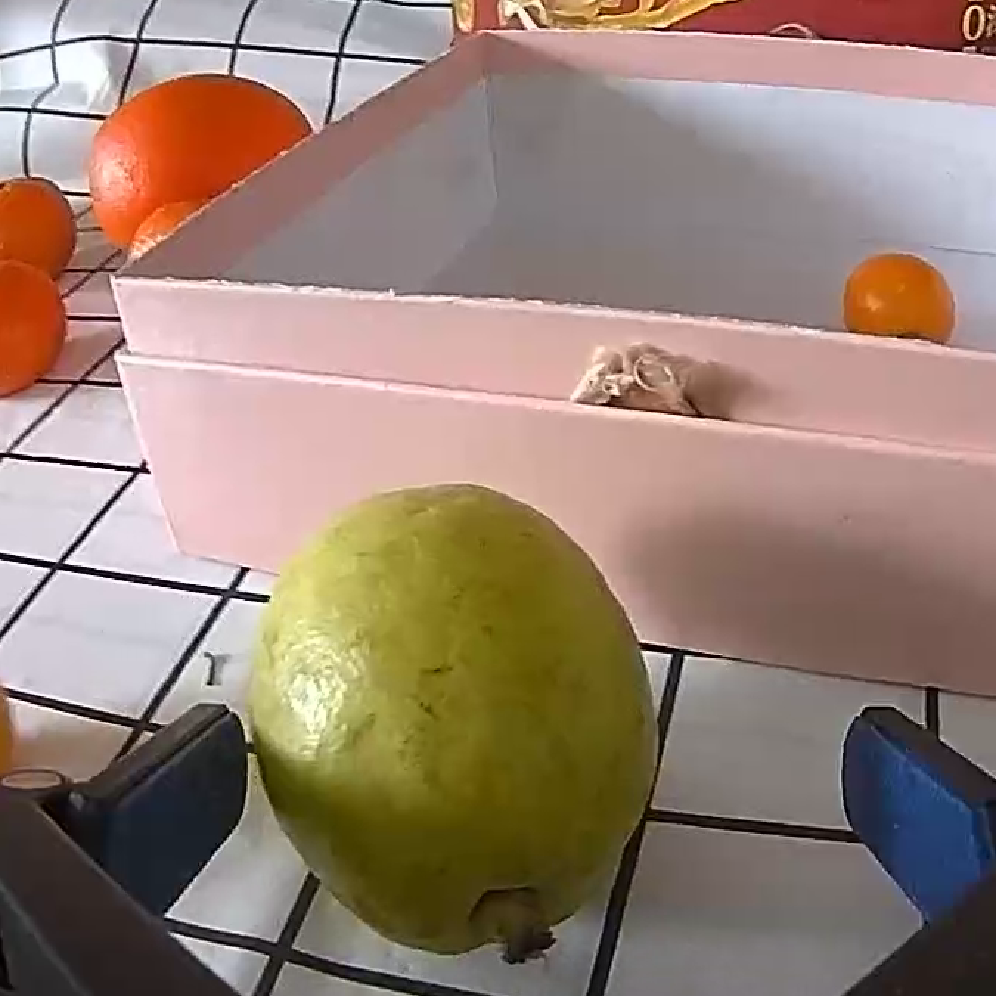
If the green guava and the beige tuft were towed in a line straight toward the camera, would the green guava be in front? yes
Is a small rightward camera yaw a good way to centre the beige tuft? yes
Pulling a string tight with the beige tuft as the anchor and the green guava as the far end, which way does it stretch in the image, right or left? left
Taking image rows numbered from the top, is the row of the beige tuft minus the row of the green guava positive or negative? negative
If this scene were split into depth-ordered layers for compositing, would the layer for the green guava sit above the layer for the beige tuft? yes
